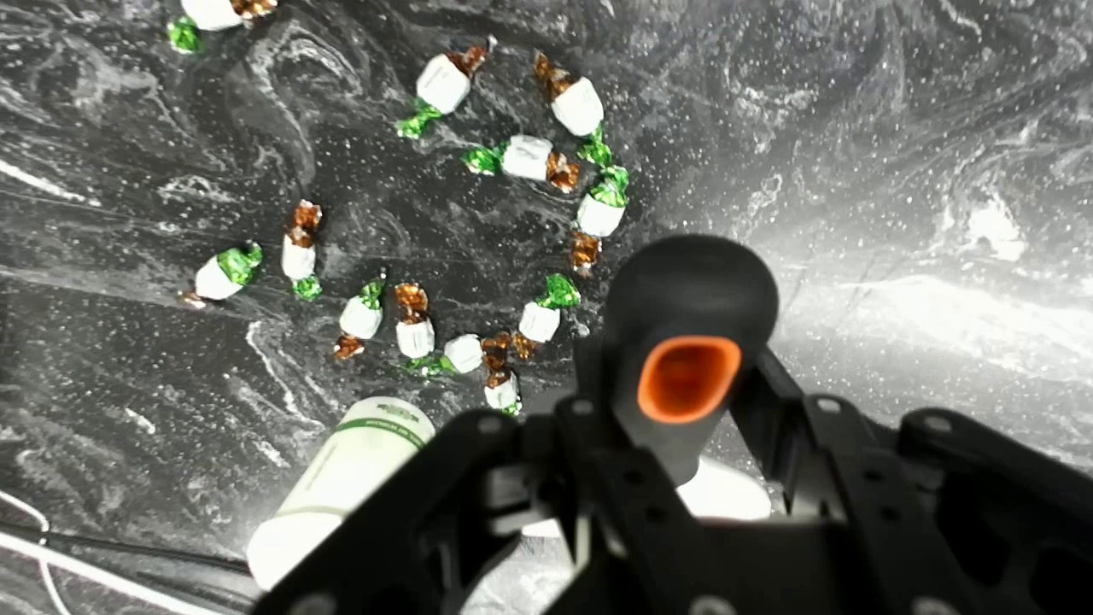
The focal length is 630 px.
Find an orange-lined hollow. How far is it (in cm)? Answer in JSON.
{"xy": [688, 379], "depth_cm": 14.9}
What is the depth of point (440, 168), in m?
0.323
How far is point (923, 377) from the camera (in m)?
0.373
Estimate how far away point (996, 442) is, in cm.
11.3
